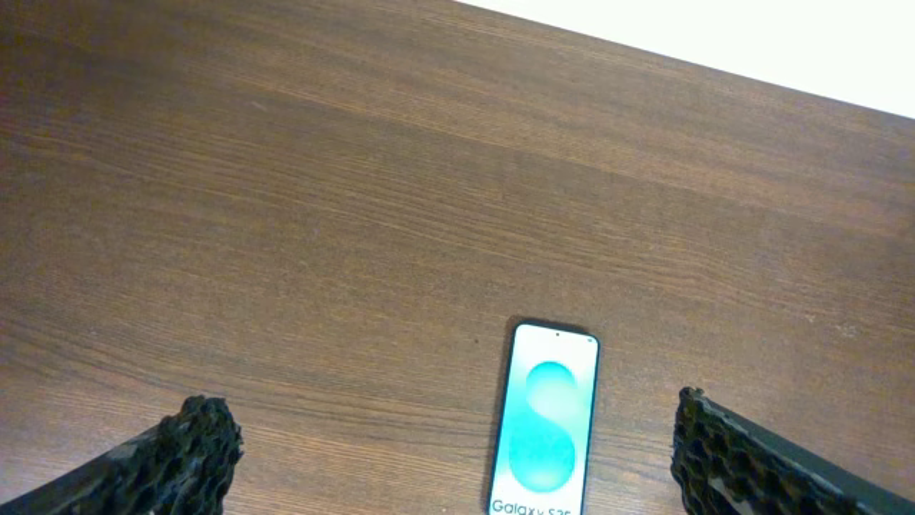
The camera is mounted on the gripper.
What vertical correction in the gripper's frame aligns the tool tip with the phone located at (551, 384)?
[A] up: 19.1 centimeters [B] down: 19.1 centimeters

B

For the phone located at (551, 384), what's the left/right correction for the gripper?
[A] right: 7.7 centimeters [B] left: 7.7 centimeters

A

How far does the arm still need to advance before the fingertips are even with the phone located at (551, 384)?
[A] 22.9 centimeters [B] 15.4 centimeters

A

